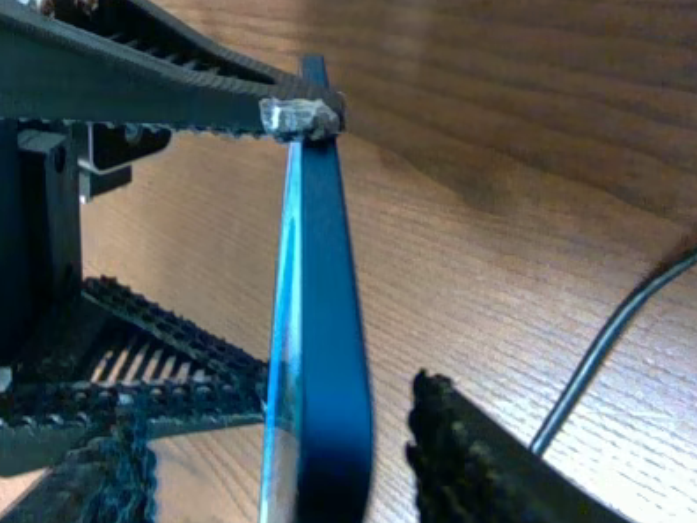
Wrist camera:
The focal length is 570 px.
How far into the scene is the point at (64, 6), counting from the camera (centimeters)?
about 10.5 cm

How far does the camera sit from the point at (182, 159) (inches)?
about 13.8 in

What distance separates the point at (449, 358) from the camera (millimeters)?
about 228 mm

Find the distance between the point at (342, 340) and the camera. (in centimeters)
about 6.5 cm

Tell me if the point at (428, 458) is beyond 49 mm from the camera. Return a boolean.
true

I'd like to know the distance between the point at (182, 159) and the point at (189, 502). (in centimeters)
about 20.4 cm

